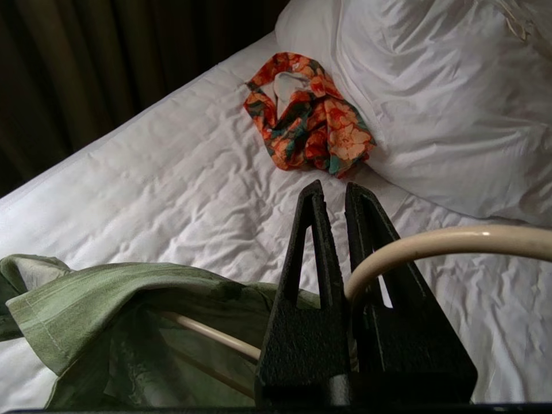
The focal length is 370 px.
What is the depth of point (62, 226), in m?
0.702
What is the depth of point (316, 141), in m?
0.852
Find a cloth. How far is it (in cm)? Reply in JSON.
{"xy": [310, 125], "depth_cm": 85.1}
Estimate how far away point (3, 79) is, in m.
1.387
